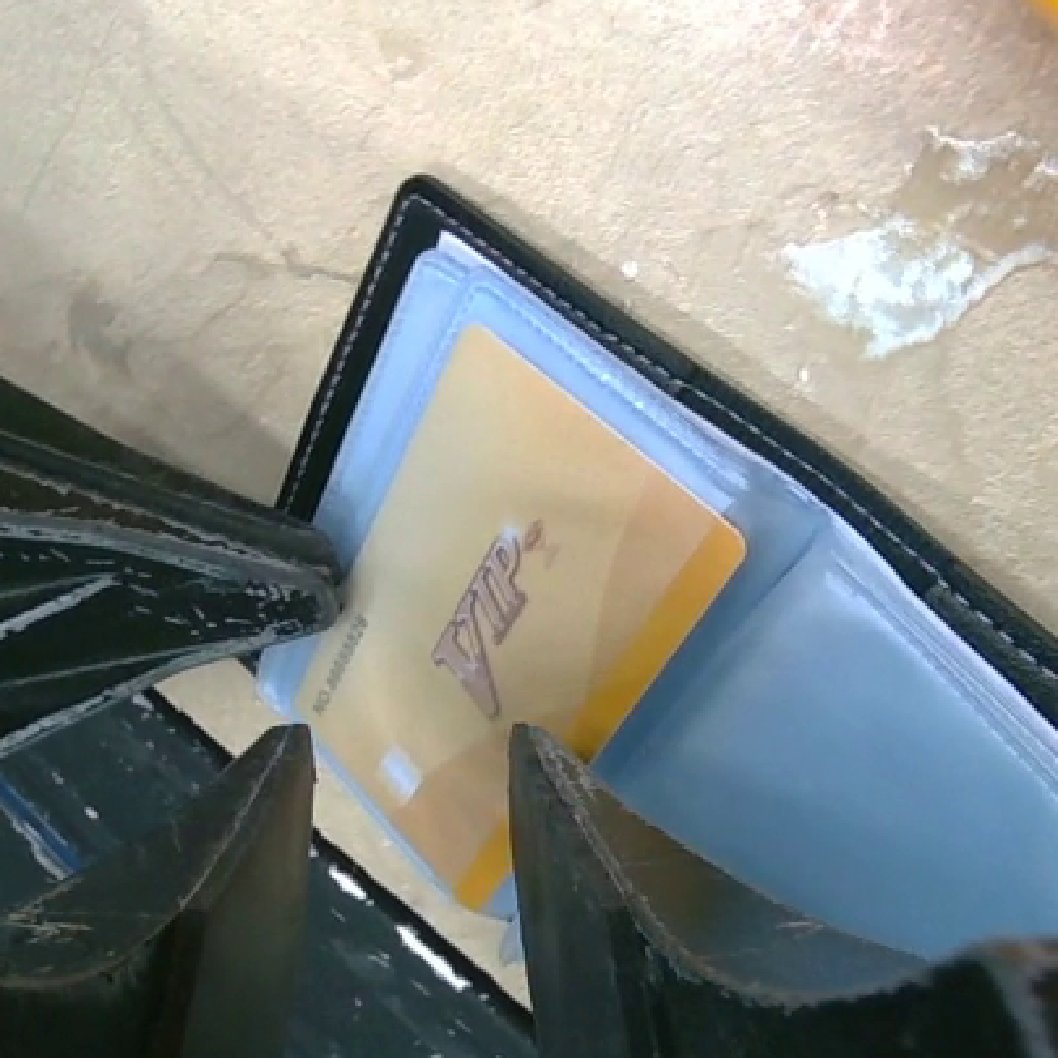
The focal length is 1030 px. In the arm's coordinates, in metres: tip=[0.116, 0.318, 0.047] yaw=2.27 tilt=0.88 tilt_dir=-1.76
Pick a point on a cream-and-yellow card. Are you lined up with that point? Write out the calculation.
Cream-and-yellow card: pixel (536, 565)
Spot straight below the gripper: (492, 711)
Error right in the picture ≈ 0.008 m
Error up in the picture ≈ 0.025 m
Picture right, in the arm's axes = (cos(yaw), sin(yaw)) = (cos(2.27), sin(2.27)) = (-0.644, 0.765)
Picture up, in the arm's axes = (-sin(yaw), cos(yaw)) = (-0.765, -0.644)
Move = error right * picture right + error up * picture up = 0.008 * (-0.644, 0.765) + 0.025 * (-0.765, -0.644) = (-0.024, -0.010) m
Goal = tip + move = (0.116, 0.318) + (-0.024, -0.010) = (0.092, 0.308) m
Length of the move = sqrt((-0.024)^2 + (-0.010)^2) = 0.026 m
Lined up (within 0.02 m)? 0.026 >= 0.02, so no
